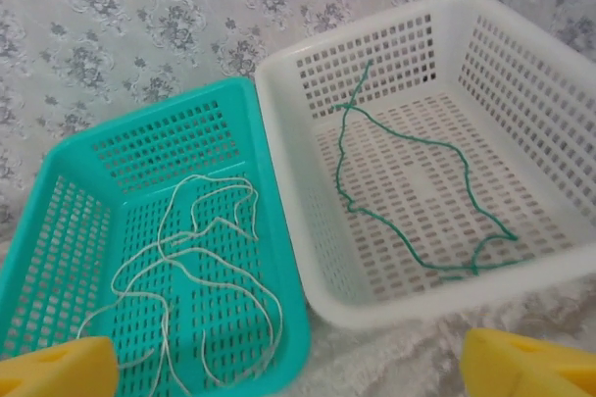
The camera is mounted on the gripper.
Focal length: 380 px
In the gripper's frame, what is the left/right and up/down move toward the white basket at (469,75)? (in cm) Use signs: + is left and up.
[-21.6, 2.1]
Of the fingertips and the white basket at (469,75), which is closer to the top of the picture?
the white basket at (469,75)
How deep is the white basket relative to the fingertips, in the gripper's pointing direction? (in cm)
39.4
